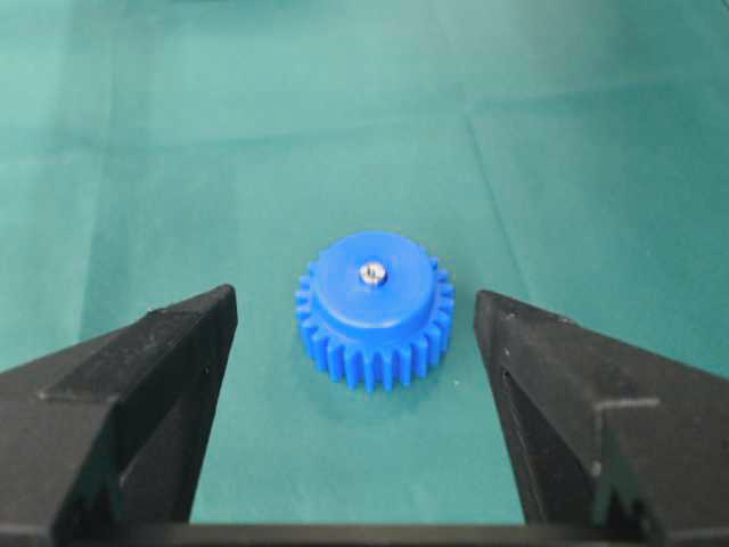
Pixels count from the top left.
**Estimate how far from the lens the spot at pixel [449, 384] is. (Unit: mm)**
371 mm

**Estimate how far from the lens the spot at pixel [604, 313] is. (Unit: mm)**
394 mm

**Estimate how far from the lens the spot at pixel [719, 242] is. (Unit: mm)**
421 mm

**Estimate how far from the lens the spot at pixel [37, 467] is. (Unit: mm)**
80 mm

**Estimate how far from the lens the spot at pixel [453, 504] is. (Unit: mm)**
334 mm

**Estimate how far from the lens the spot at pixel [338, 162] is. (Unit: mm)**
469 mm

**What's the 3D distance the spot at pixel [453, 504] to the spot at pixel [449, 384]? (Unit: mm)**
62 mm

**How far off is the spot at pixel [296, 389] from whoever took this picture? (Unit: mm)**
372 mm

